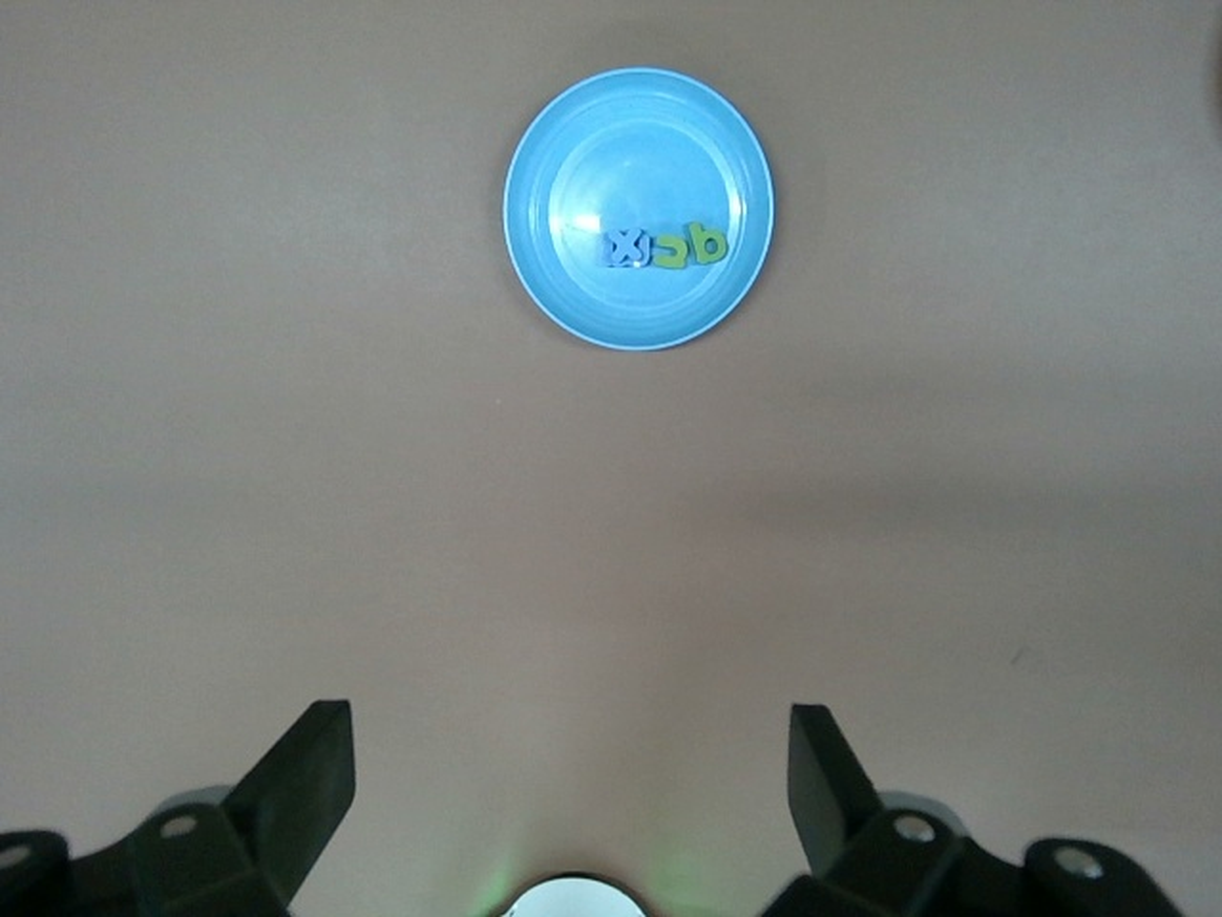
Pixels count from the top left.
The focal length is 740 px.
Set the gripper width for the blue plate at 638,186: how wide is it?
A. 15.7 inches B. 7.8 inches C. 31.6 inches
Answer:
B. 7.8 inches
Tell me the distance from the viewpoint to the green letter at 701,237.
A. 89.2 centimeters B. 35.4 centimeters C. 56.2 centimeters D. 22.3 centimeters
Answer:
C. 56.2 centimeters
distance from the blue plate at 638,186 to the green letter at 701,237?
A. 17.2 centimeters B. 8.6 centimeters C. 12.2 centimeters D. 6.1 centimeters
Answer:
D. 6.1 centimeters
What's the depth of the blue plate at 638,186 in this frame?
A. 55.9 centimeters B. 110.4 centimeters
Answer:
A. 55.9 centimeters
